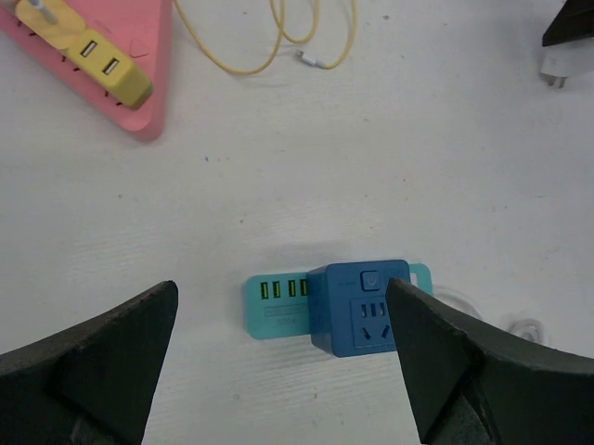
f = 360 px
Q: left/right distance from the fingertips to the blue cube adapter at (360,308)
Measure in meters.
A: right by 0.045
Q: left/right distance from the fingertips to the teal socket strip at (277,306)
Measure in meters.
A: left by 0.011
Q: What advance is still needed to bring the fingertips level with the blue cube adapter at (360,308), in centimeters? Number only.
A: 3.3
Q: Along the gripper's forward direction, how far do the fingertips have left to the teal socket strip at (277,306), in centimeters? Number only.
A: 5.8
